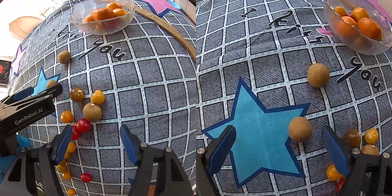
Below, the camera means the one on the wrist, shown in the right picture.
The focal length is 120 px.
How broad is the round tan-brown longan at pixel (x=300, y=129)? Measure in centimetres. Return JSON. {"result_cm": 2.4}
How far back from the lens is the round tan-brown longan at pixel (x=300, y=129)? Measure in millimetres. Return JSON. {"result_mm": 108}
